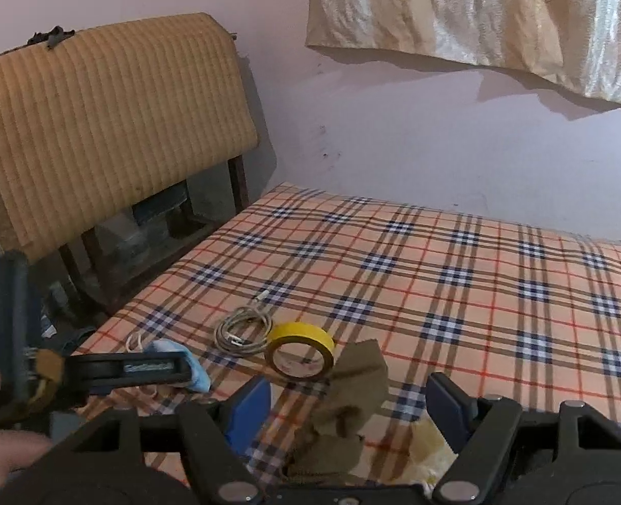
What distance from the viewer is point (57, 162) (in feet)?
2.090

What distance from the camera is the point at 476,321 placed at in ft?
1.179

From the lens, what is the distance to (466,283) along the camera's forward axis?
1.368 feet

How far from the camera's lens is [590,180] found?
2.554 feet

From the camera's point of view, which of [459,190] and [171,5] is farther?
[171,5]

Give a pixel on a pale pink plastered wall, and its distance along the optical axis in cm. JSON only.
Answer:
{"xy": [448, 147], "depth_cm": 94.9}

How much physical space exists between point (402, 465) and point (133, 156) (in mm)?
802

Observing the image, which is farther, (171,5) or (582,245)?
(171,5)

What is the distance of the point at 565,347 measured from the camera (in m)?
0.308

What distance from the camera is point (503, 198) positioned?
932 millimetres

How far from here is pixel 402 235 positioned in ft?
1.728

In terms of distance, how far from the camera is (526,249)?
0.465m

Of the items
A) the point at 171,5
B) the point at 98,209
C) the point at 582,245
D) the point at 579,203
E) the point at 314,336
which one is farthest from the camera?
the point at 171,5

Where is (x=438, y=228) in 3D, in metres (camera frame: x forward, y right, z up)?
(0.535, 0.186, 0.037)

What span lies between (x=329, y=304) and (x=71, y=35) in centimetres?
84.6

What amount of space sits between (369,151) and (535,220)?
51.1cm

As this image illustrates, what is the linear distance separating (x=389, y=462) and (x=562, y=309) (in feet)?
0.882

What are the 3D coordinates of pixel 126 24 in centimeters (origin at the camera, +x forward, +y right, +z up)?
(73.3, -46.5, 56.9)
